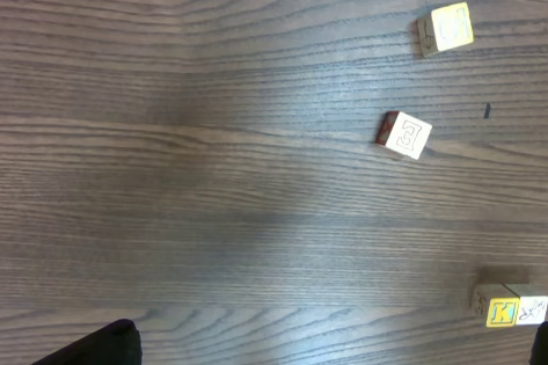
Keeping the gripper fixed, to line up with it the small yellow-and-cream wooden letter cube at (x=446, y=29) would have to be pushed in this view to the left.
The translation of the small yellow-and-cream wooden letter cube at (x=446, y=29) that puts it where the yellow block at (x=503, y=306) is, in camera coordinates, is 7.4 cm right, 22.9 cm down and 6.7 cm forward.
